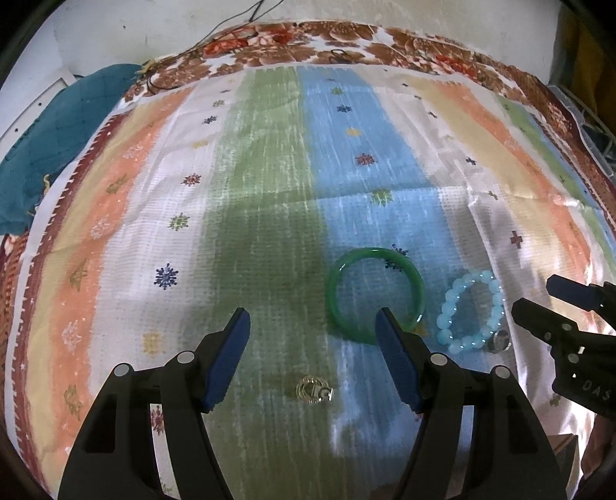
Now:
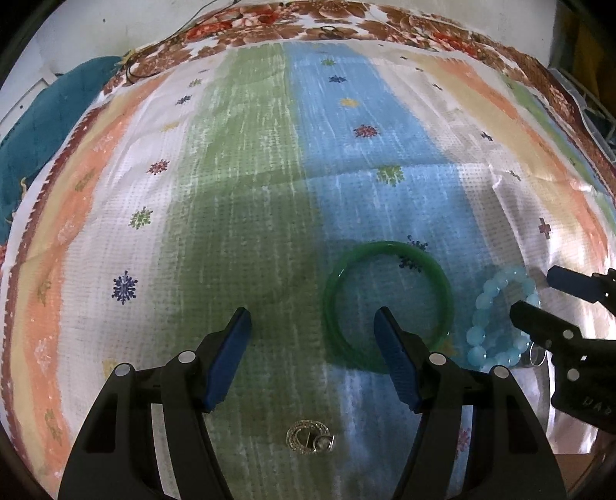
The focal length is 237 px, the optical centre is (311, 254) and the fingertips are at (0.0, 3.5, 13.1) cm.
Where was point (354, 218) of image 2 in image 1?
[352, 231]
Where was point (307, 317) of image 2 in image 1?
[315, 300]
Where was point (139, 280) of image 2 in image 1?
[180, 271]
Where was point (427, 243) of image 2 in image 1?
[408, 250]
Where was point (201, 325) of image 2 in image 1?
[233, 304]
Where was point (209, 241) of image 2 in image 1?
[241, 243]
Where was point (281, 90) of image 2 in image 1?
[296, 118]
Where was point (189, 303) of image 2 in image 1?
[224, 288]
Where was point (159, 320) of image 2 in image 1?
[197, 301]
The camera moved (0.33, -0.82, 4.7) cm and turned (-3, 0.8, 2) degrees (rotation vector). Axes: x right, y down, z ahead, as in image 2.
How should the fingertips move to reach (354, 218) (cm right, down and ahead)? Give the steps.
In image 1: (352, 231)
Lens distortion: small
Corrected for the turn = (352, 231) rotated by (3, -0.8, -2) degrees = (348, 217)
Parallax in x = 348 - 354 = -6 px, too small to triangulate
Depth by eye: about 14.1 cm
Right of the camera = (x - centre x) * depth / focal length = (354 - 311) * 14.1 / 237 = 2.6 cm
Down from the camera = (y - centre y) * depth / focal length = (218 - 254) * 14.1 / 237 = -2.1 cm
From the fingertips = (right, down, depth) - fingertips = (2.6, -2.1, 14.1) - (0.0, 3.5, 13.1) = (2.6, -5.6, 1.0) cm
Would the fingertips close on that exact spot? no
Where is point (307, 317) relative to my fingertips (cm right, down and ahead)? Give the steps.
In image 1: (315, 300)
Lens distortion: small
Corrected for the turn = (315, 300) rotated by (3, -0.8, -2) degrees = (313, 287)
Parallax in y = 287 - 317 = -30 px
Pixels from centre = 287 - 254 = 33 px
Depth = (focal length * move down - pixels from centre * move ahead) / parallax = (237 * (-0.82) - 33 * 4.7) / (-30) = (-194.34 - 155.1) / (-30) = -349.44 / (-30) = 11.6 cm
Right of the camera = (x - centre x) * depth / focal length = (307 - 311) * 11.6 / 237 = -0.2 cm
Down from the camera = (y - centre y) * depth / focal length = (317 - 254) * 11.6 / 237 = 3.1 cm
From the fingertips = (right, down, depth) - fingertips = (-0.2, 3.1, 11.6) - (0.0, 3.5, 13.1) = (-0.2, -0.4, -1.5) cm
Would the fingertips close on that exact spot? yes
